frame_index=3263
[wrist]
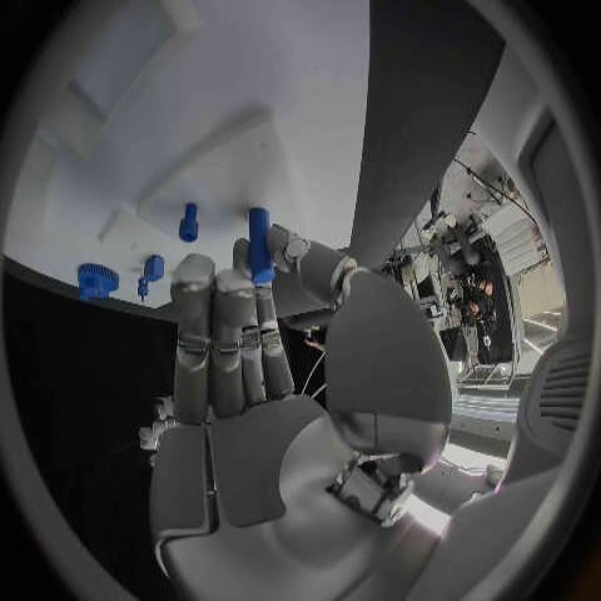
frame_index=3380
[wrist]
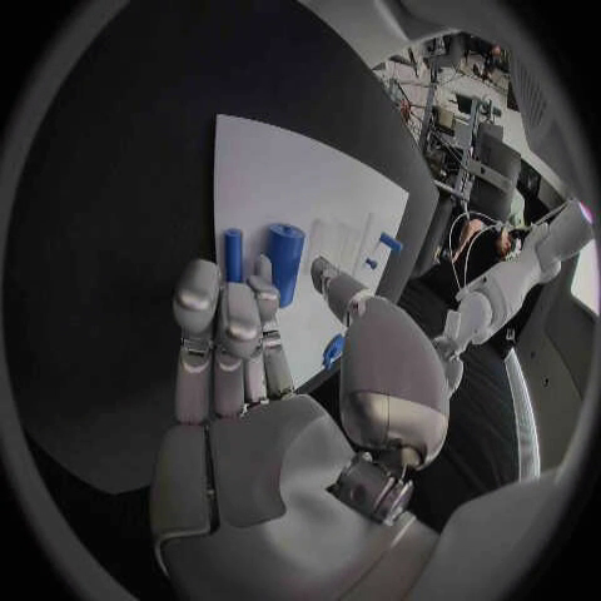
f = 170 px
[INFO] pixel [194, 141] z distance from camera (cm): 8.2
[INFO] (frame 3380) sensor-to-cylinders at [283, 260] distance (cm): 14.5
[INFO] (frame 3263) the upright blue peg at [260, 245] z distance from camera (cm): 11.0
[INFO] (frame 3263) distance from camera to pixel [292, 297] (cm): 41.1
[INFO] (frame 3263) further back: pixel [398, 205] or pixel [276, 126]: pixel [398, 205]
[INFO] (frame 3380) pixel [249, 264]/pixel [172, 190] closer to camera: pixel [172, 190]
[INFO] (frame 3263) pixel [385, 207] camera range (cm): 15.0
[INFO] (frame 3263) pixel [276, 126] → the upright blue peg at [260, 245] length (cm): 6.0
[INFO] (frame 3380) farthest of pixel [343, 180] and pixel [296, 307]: pixel [296, 307]
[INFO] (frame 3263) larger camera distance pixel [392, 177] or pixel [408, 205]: pixel [408, 205]
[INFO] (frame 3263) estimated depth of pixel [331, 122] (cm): 7.2
